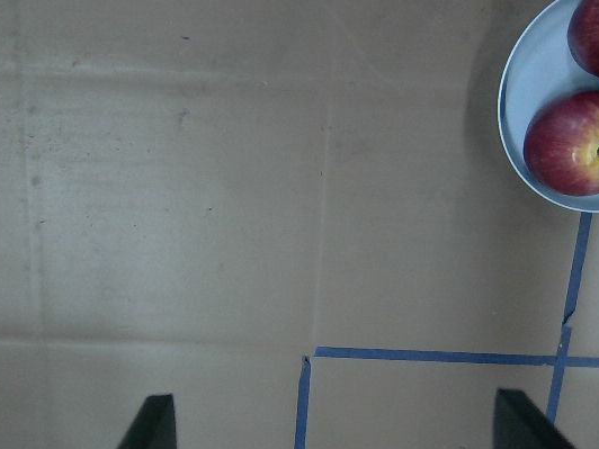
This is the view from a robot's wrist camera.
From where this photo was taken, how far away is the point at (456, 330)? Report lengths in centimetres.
47.9

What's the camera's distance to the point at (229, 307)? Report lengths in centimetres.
46.8

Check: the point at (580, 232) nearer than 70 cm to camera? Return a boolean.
True

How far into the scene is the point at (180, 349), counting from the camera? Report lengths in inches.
18.7

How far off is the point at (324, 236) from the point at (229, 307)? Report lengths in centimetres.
10.7

